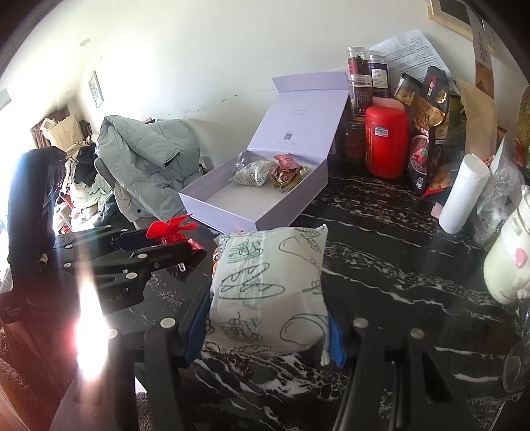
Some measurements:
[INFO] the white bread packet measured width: 5cm
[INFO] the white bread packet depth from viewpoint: 9cm
